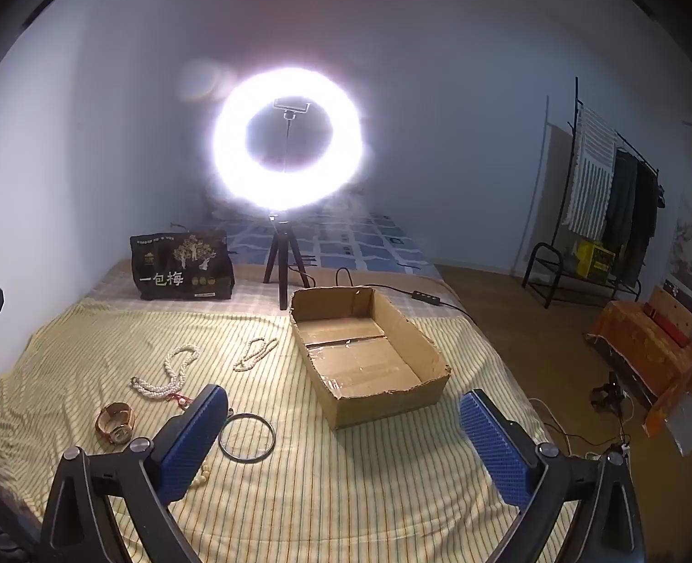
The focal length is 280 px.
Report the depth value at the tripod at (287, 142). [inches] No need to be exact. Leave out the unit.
19
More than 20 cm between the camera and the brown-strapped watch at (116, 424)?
Yes
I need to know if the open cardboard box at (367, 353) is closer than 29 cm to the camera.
No
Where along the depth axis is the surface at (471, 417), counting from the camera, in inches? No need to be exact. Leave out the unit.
4
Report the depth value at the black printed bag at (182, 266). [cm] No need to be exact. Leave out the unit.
53
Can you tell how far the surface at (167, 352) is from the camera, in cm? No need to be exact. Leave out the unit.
39
